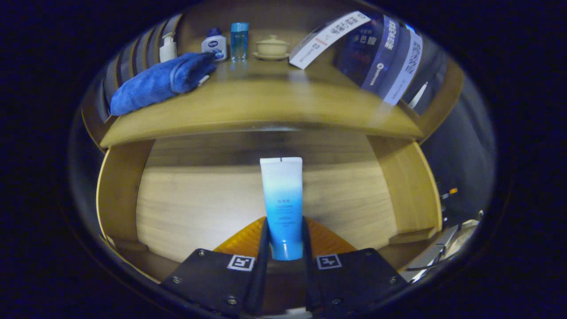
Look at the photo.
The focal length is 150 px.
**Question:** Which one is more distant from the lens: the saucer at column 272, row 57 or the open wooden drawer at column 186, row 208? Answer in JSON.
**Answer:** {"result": "saucer"}

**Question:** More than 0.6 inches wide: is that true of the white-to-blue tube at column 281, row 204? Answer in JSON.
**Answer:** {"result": true}

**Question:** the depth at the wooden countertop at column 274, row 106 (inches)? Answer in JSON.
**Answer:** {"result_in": 5.0}

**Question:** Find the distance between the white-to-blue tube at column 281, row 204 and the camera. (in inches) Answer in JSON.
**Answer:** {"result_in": 4.6}

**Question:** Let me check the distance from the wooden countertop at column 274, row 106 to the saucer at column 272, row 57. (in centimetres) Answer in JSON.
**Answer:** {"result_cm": 22.0}

